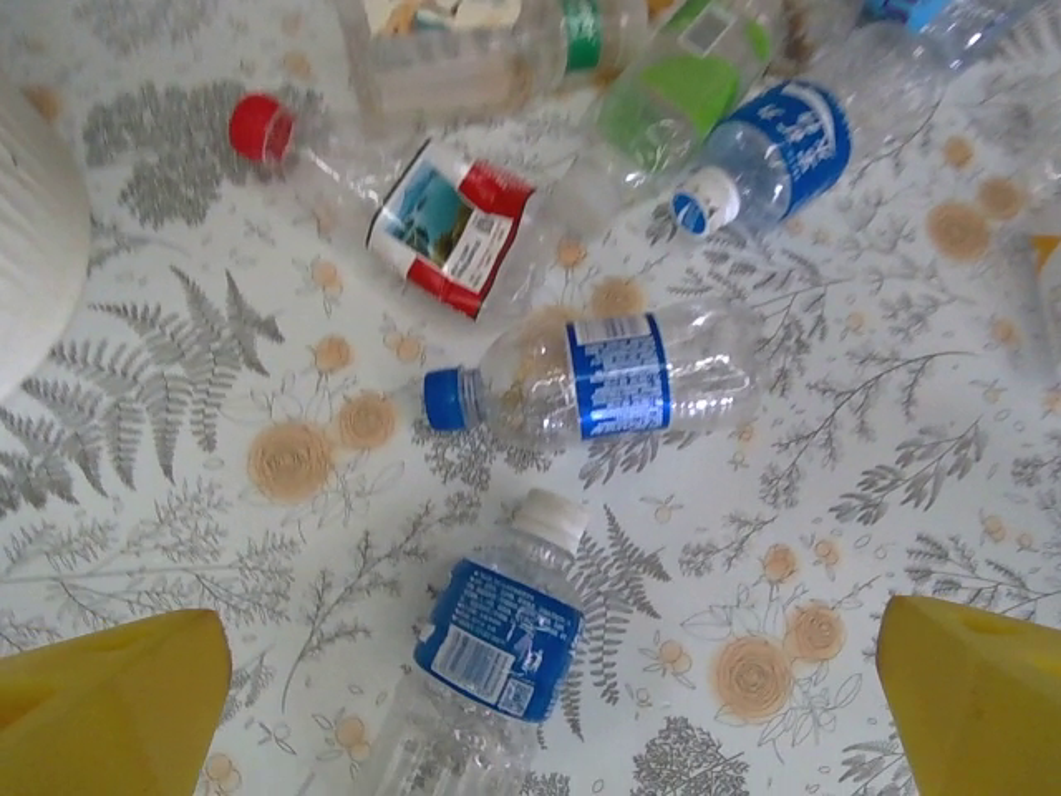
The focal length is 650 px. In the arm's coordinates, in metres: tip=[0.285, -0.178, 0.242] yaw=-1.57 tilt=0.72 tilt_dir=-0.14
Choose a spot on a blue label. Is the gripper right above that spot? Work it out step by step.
Blue label: pixel (503, 639)
Spot straight below the gripper: (497, 597)
Offset right in the image: about 0.002 m
Offset up in the image: about -0.015 m
Image right, in the arm's axes = (cos(yaw), sin(yaw)) = (cos(-1.57), sin(-1.57)) = (0.001, -1.000)
Image up, in the arm's axes = (-sin(yaw), cos(yaw)) = (1.000, 0.001)
Move = offset right * image right + offset up * image up = 0.002 * (0.001, -1.000) + (-0.015) * (1.000, 0.001) = (-0.015, -0.002) m
Target = tip + move = (0.285, -0.178) + (-0.015, -0.002) = (0.270, -0.180) m
Distance to move = sqrt((-0.015)^2 + (-0.002)^2) = 0.015 m
Lined up (within 0.02 m)? 0.015 < 0.02, so yes
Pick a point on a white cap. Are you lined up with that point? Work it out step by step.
White cap: pixel (547, 514)
Spot straight below the gripper: (497, 597)
Offset right in the image: about 0.024 m
Offset up in the image: about 0.035 m
Image right, in the arm's axes = (cos(yaw), sin(yaw)) = (cos(-1.57), sin(-1.57)) = (0.001, -1.000)
Image up, in the arm's axes = (-sin(yaw), cos(yaw)) = (1.000, 0.001)
Move = offset right * image right + offset up * image up = 0.024 * (0.001, -1.000) + 0.035 * (1.000, 0.001) = (0.035, -0.024) m
Target = tip + move = (0.285, -0.178) + (0.035, -0.024) = (0.320, -0.202) m
Distance to move = sqrt(0.035^2 + (-0.024)^2) = 0.042 m
Lined up (within 0.02 m)? 0.042 >= 0.02, so no
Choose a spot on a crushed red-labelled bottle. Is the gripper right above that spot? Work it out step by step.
Crushed red-labelled bottle: pixel (466, 231)
Spot straight below the gripper: (497, 597)
Offset right in the image: about -0.015 m
Offset up in the image: about 0.174 m
Image right, in the arm's axes = (cos(yaw), sin(yaw)) = (cos(-1.57), sin(-1.57)) = (0.001, -1.000)
Image up, in the arm's axes = (-sin(yaw), cos(yaw)) = (1.000, 0.001)
Move = offset right * image right + offset up * image up = -0.015 * (0.001, -1.000) + 0.174 * (1.000, 0.001) = (0.174, 0.015) m
Target = tip + move = (0.285, -0.178) + (0.174, 0.015) = (0.459, -0.163) m
Distance to move = sqrt(0.174^2 + 0.015^2) = 0.175 m
Lined up (within 0.02 m)? 0.175 >= 0.02, so no
